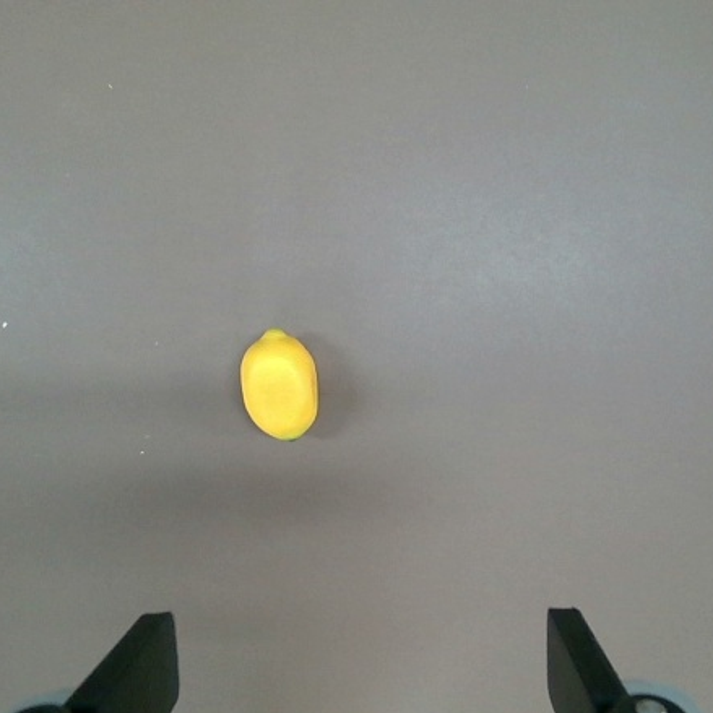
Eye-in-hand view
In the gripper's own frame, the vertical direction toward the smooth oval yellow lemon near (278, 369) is up.
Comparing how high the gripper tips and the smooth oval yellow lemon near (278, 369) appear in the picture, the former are lower.
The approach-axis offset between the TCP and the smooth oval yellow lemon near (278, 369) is 33.9 centimetres.
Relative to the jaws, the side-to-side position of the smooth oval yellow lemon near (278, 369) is 8.4 centimetres left.
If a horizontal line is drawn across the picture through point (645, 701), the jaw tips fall above it.
